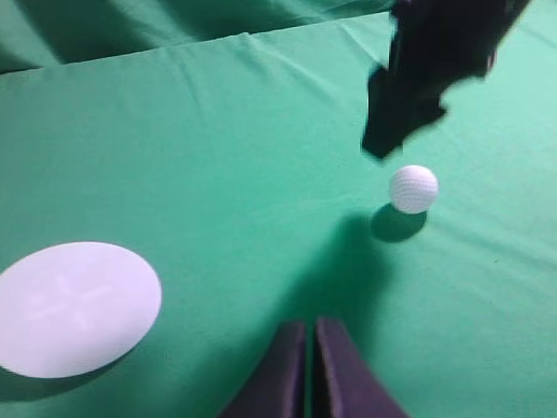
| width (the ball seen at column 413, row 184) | 37 millimetres |
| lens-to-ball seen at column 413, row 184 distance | 420 millimetres |
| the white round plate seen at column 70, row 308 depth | 371 millimetres |
